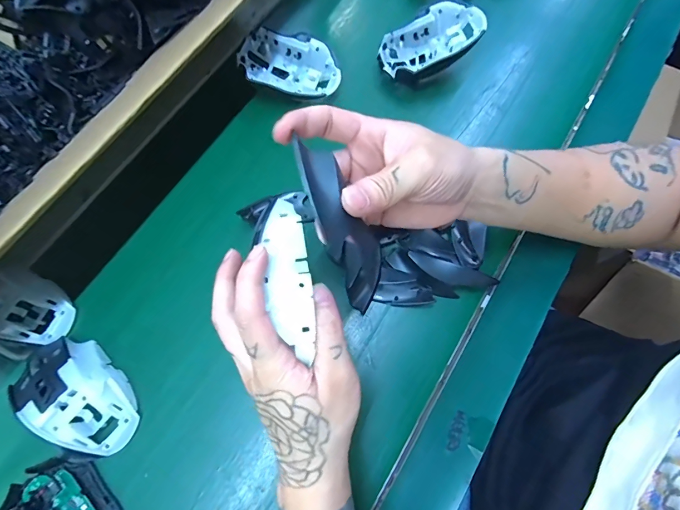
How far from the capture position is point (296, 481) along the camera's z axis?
21.9 centimetres

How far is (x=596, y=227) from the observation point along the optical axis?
0.29 m

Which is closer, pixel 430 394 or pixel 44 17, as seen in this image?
pixel 430 394

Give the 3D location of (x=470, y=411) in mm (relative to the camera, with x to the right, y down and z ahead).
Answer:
(110, 132, 297)

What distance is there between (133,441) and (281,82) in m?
0.39

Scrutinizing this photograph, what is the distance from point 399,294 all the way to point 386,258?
0.122ft

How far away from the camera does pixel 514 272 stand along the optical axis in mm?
337

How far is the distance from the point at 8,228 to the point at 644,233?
542 millimetres

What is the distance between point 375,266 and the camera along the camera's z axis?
338mm

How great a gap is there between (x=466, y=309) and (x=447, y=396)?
3.15 inches

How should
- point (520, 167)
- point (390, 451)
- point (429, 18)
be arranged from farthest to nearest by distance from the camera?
point (429, 18), point (390, 451), point (520, 167)

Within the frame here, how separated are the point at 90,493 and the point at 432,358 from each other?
30.6 cm

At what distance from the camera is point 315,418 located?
210 mm

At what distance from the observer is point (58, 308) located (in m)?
0.33

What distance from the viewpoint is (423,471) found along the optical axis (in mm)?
285

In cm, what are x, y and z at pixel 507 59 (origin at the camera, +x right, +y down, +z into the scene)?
(20.0, -23.4, 42.1)

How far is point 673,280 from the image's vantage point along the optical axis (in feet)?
1.51

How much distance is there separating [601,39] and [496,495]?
20.84 inches

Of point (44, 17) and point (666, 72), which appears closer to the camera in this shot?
point (44, 17)

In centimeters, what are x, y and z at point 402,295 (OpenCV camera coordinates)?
(5.7, 3.8, 32.5)

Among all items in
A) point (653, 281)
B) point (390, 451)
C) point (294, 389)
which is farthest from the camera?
point (653, 281)

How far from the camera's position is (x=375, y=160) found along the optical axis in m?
0.23

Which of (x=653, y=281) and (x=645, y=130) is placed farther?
(x=645, y=130)
